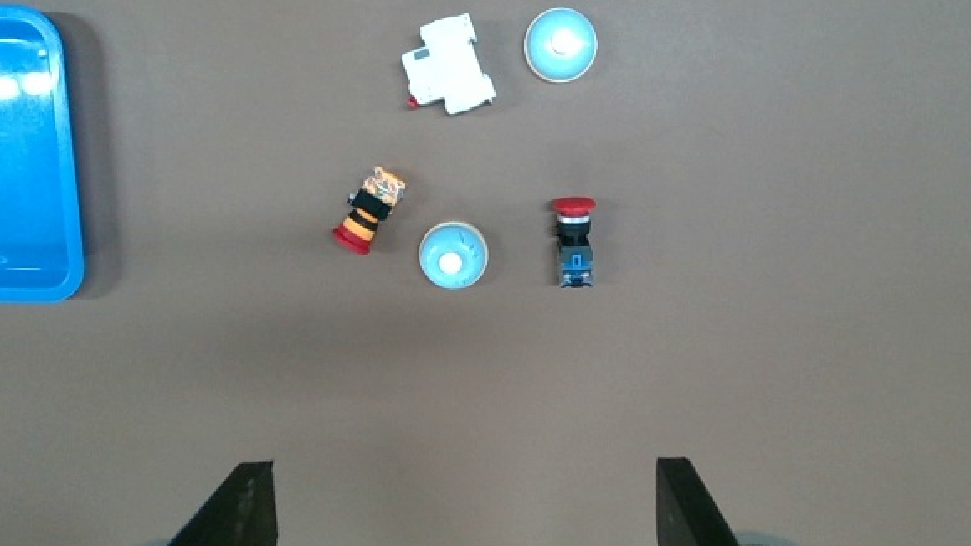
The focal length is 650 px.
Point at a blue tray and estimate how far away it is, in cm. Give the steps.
Pixel: (25, 240)
Edges: (25, 9), (25, 300)
Size in pixels = 300 - 9 = 291 px
Physical size ≈ 25.8 cm
Depth = focal length * physical size / size in pixels = 650 * 25.8 / 291 = 57.6 cm
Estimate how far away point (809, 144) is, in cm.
59.2
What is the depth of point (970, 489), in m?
0.65
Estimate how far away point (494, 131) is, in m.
0.59
